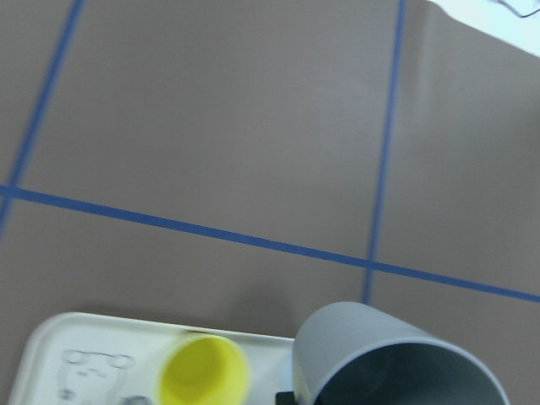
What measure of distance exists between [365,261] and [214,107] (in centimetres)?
26.1

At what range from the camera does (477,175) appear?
22.47 inches

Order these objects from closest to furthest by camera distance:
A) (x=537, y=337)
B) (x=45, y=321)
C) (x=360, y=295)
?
1. (x=45, y=321)
2. (x=360, y=295)
3. (x=537, y=337)

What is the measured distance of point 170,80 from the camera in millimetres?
440

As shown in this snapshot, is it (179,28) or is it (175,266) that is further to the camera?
(179,28)

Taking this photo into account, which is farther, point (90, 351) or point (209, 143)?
point (209, 143)

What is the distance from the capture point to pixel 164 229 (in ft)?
1.352

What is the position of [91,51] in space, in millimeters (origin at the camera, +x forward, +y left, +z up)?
(416, 190, 163)

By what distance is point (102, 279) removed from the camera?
38.5 cm

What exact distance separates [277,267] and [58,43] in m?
0.333

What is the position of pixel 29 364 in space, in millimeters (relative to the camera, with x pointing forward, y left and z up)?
(349, 216, -144)

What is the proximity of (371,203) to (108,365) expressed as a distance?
13.71 inches

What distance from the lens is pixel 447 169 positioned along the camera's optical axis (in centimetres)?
55.4

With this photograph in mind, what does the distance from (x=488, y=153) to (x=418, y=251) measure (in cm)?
20.3

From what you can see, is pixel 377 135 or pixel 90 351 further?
pixel 377 135

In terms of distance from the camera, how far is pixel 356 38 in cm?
53.7

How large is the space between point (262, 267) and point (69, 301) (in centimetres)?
19.6

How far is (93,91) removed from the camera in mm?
411

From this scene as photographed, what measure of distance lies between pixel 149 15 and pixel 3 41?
150 mm

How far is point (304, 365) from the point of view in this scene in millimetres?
162

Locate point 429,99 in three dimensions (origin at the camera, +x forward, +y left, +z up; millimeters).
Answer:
(563, -229, 150)

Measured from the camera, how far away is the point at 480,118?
59.1cm

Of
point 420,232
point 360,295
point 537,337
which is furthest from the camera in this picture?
point 537,337
